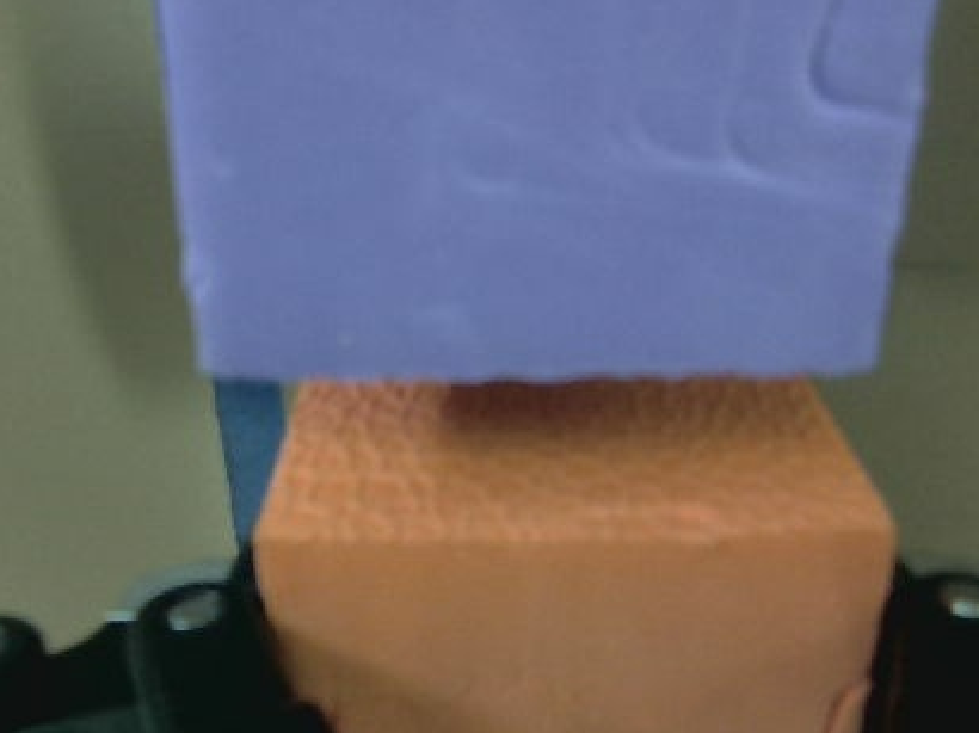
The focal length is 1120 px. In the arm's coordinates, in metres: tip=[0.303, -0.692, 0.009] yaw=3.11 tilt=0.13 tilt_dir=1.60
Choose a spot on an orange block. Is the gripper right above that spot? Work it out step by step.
Orange block: at (576, 588)
Spot straight below the gripper: (551, 487)
Gap right in the picture ~ -0.001 m
Gap up in the picture ~ 0.021 m (measured parallel to the ground, though from here the point appears below the landing spot)
Picture right, in the arm's axes = (cos(yaw), sin(yaw)) = (cos(3.11), sin(3.11)) = (-1.000, 0.032)
Picture up, in the arm's axes = (-sin(yaw), cos(yaw)) = (-0.032, -1.000)
Move = gap right * picture right + gap up * picture up = -0.001 * (-1.000, 0.032) + 0.021 * (-0.032, -1.000) = (0.000, -0.021) m
Goal = tip + move = (0.303, -0.692) + (0.000, -0.021) = (0.303, -0.713) m
Length of the move = sqrt(0.000**2 + (-0.021)**2) = 0.021 m
Lined up (within 0.02 m)? 0.021 >= 0.02, so no
